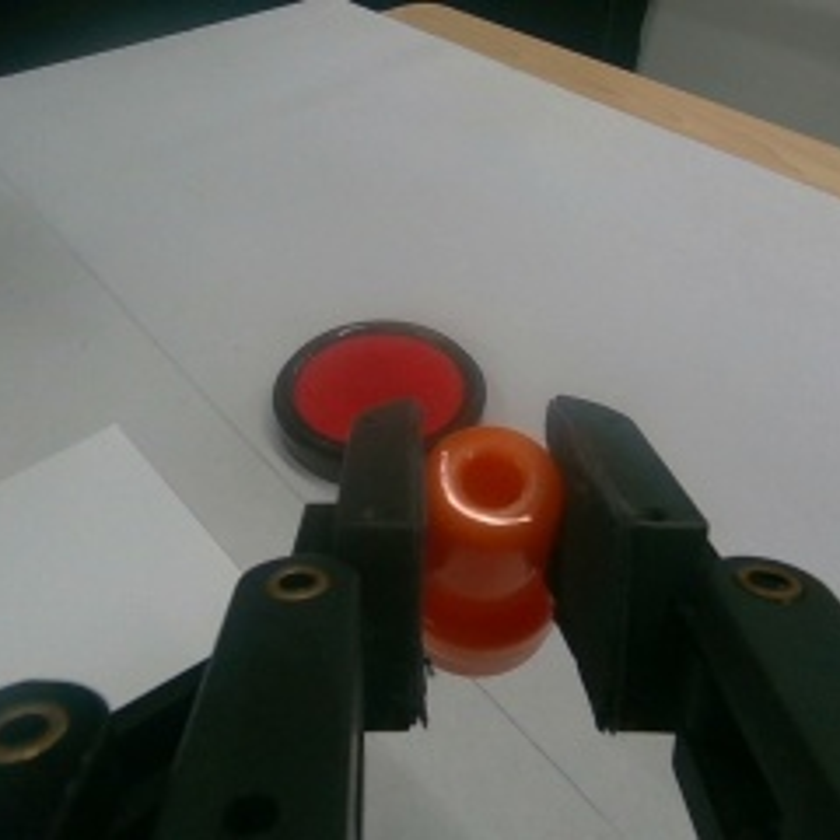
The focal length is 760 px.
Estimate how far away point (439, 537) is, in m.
0.092
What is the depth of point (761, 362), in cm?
27.9
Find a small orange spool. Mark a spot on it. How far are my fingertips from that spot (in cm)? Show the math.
Where the fingertips would meet: at (479, 463), depth ≈ 11.2 cm
Small orange spool: at (495, 488), depth ≈ 9.6 cm
Ahead = object depth − fingertip depth = 9.6 − 11.2 = -1.6 cm
Right of the fingertips ≈ 0.1 cm
Down from the fingertips ≈ 0.2 cm
Straight-line distance = √(ahead² + right² + down²) = √((-1.6)² + 0.1² + 0.2²) = 1.6 cm
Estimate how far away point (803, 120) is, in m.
1.539
